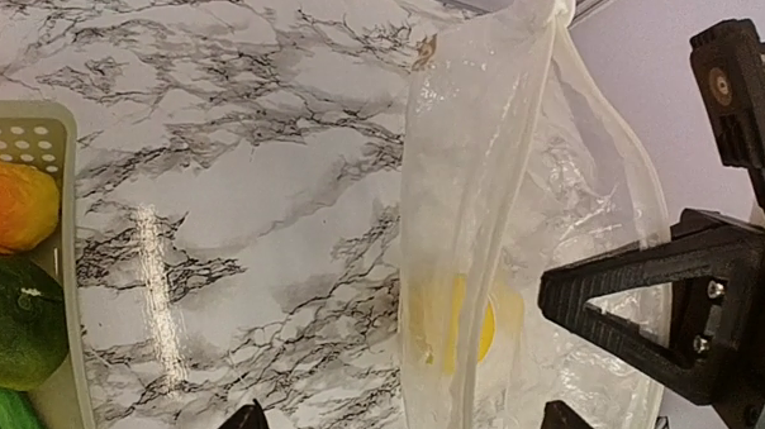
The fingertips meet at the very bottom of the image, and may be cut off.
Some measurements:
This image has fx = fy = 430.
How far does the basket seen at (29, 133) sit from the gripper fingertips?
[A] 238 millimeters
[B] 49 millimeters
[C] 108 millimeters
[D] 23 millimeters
[A] 238 millimeters
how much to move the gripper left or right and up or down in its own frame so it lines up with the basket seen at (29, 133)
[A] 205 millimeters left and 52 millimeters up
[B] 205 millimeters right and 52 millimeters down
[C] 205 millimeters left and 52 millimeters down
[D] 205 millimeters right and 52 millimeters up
[A] 205 millimeters left and 52 millimeters up
